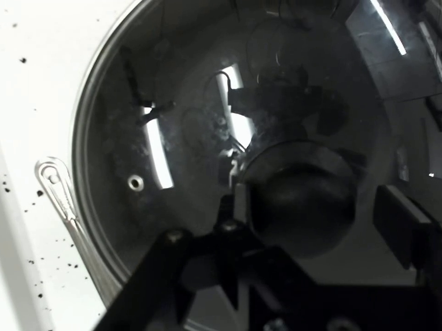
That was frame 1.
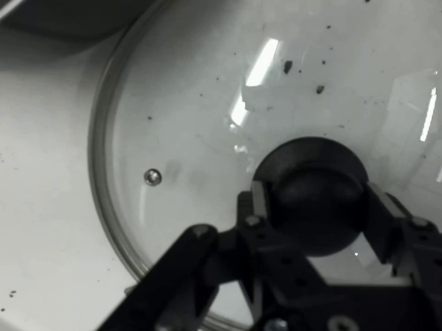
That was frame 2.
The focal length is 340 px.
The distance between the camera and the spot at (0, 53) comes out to 8.2 inches.
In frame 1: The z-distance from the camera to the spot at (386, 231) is 5.8 inches.
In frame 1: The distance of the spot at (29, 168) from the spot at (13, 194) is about 1.3 inches.
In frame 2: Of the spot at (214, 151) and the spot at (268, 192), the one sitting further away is the spot at (214, 151).
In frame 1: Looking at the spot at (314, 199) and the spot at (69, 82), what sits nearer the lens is the spot at (314, 199).
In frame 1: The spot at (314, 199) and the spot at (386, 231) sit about 1.5 inches from each other.
